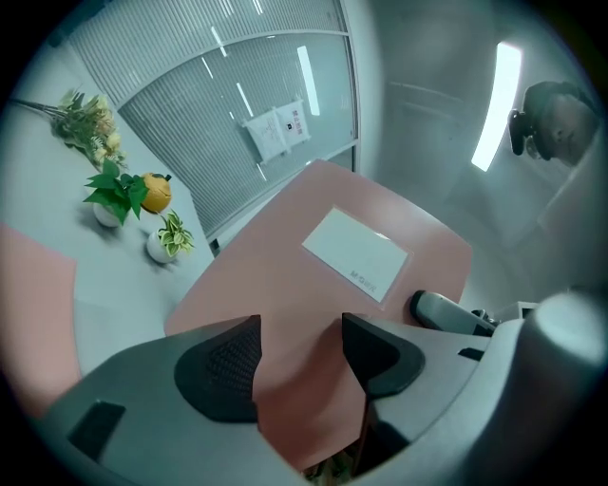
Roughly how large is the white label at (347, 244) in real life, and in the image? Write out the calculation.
Physical span ≈ 6.4 cm
Edge pixels: (319, 223), (395, 279)
Span in the image = √((395 - 319)² + (279 - 223)²) = 94 px
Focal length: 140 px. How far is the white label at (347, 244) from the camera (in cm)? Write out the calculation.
Depth = focal length · physical span / span in the image = 140 · 6.4 / 94 = 9.5 cm
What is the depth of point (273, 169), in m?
1.092
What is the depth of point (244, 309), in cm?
8.2
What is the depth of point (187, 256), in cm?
29.5
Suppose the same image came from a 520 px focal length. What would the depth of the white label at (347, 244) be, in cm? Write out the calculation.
Depth = focal length · physical span / span in the image = 520 · 6.4 / 94 = 35.4 cm
